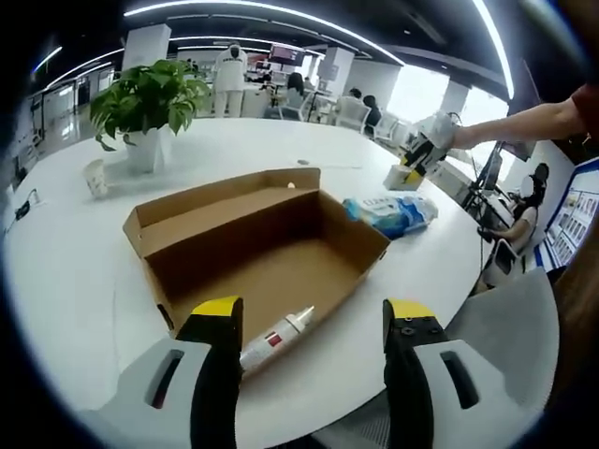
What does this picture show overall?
A two-fingered gripper faces a white table with an open cardboard box, a potted plant and a few small items, in an office with people in the background.

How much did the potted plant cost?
Can't tell from the photo.

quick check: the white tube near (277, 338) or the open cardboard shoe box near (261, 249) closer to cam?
The white tube.

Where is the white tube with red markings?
It is in the open cardboard box.

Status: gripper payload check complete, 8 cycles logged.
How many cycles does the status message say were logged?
8 cycles

